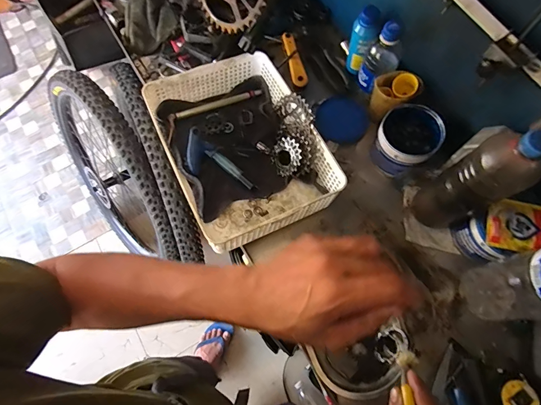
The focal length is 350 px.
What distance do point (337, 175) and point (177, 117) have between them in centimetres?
32.6

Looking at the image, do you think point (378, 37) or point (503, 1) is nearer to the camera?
point (503, 1)

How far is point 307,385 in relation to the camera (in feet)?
4.114

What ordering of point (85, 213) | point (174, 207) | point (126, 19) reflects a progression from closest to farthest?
point (126, 19) → point (174, 207) → point (85, 213)

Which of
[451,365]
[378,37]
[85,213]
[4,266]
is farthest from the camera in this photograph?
[85,213]

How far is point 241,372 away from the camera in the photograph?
1300mm

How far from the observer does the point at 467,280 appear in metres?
0.580

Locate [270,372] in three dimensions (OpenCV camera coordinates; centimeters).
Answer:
(-0.1, 62.7, 128.9)

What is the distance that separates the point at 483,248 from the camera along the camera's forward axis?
550 millimetres

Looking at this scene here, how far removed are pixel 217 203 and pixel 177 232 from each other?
0.331 meters

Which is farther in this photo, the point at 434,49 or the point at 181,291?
the point at 434,49

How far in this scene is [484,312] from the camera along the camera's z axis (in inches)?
22.54

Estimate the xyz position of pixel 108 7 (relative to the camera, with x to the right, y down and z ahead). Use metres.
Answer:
(-0.368, -0.444, 0.785)

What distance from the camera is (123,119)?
899mm

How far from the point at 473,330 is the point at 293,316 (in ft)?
1.500

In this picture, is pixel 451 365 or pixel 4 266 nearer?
pixel 4 266

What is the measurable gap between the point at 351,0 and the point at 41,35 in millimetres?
1838

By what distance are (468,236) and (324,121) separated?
32.6 centimetres

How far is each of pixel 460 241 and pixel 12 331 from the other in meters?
0.616

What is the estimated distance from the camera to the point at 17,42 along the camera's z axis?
1808 millimetres

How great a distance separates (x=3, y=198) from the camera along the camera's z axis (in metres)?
1.537

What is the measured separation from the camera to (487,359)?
555 millimetres

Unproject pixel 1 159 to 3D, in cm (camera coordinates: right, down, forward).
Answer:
(-126.2, -20.4, 160.1)
